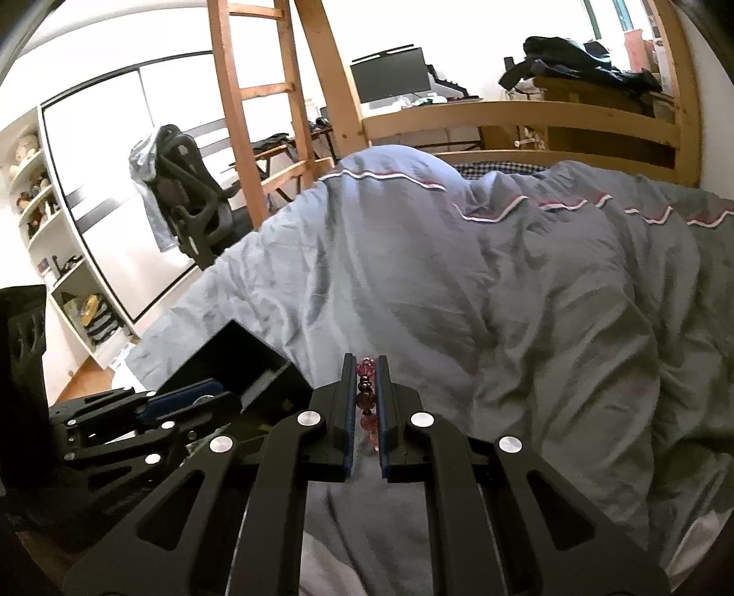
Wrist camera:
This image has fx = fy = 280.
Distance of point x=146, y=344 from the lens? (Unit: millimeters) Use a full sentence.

In camera coordinates, point x=146, y=344 has a depth of 293 mm.

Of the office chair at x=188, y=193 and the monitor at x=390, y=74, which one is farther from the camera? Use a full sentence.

Between the monitor at x=390, y=74 and the office chair at x=188, y=193, the more distant from the lens is the monitor.

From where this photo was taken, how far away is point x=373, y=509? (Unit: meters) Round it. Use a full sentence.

The camera is separated from point x=373, y=509 by 0.16 m.

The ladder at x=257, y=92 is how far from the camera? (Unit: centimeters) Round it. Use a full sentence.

The ladder at x=257, y=92 sits 54 cm from the camera.

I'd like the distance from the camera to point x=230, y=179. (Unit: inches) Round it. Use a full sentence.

Point x=230, y=179 is at a depth of 73 in.

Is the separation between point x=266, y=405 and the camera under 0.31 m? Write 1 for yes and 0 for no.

1

